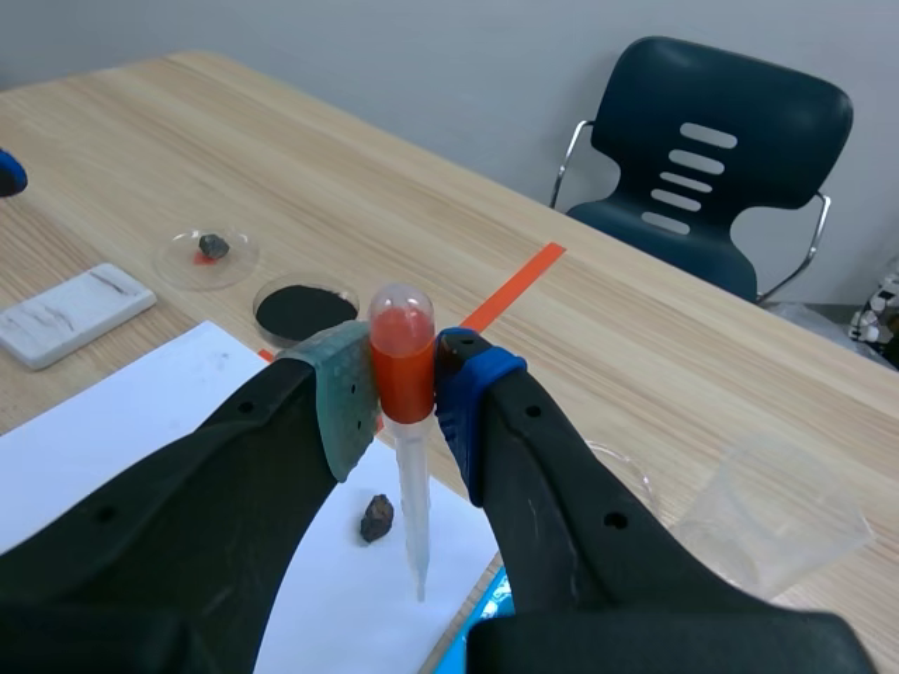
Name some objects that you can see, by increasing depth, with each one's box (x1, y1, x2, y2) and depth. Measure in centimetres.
- white paper sheet: [0, 323, 496, 674], 32.0 cm
- clear plastic cup: [671, 440, 874, 598], 32.6 cm
- small dark rock: [360, 494, 395, 543], 34.1 cm
- white marble box: [0, 263, 156, 369], 40.9 cm
- clear petri dish: [584, 440, 660, 520], 41.6 cm
- clear petri dish: [253, 272, 360, 348], 48.1 cm
- clear petri dish: [153, 229, 258, 291], 50.4 cm
- small dark rock: [198, 233, 230, 260], 50.9 cm
- orange tape strip: [461, 243, 566, 331], 54.8 cm
- dark green chair: [551, 38, 853, 302], 109.0 cm

